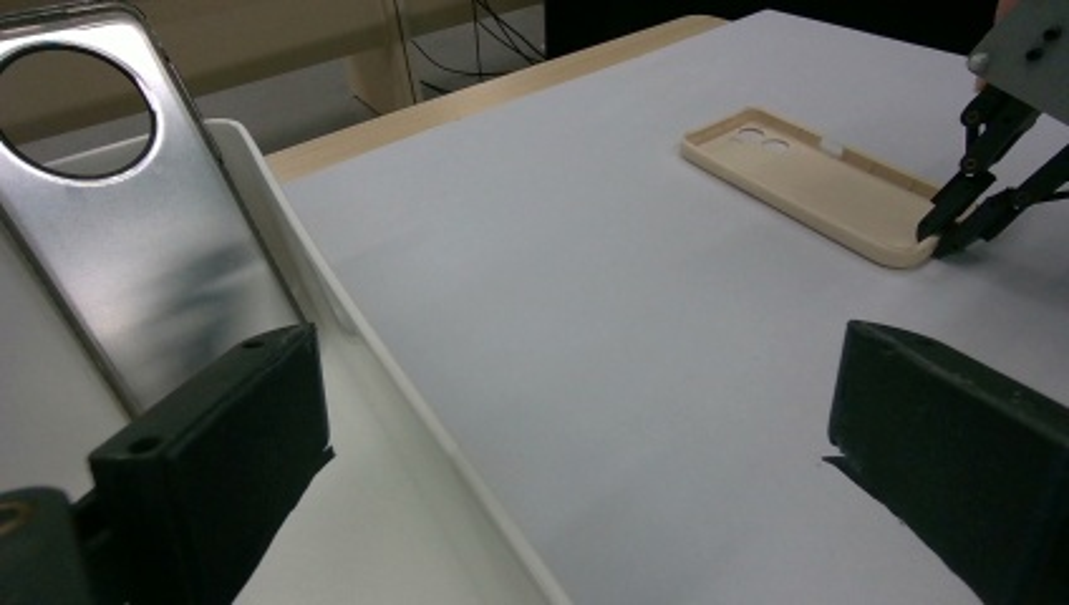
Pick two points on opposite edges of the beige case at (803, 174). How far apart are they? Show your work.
Physical span ≈ 16.6 cm
Opposite edges: (709, 127), (934, 239)
Span in the image = √((934 − 709)² + (239 − 127)²) = 251 px
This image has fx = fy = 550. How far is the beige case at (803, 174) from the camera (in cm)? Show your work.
Depth = focal length × physical span ÷ span in the image = 550 × 16.6 ÷ 251 = 36.4 cm
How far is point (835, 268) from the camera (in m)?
0.29
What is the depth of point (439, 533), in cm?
19.9
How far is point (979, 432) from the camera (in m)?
0.07
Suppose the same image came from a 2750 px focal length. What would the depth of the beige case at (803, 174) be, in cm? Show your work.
Depth = focal length × physical span ÷ span in the image = 2750 × 16.6 ÷ 251 = 181.9 cm
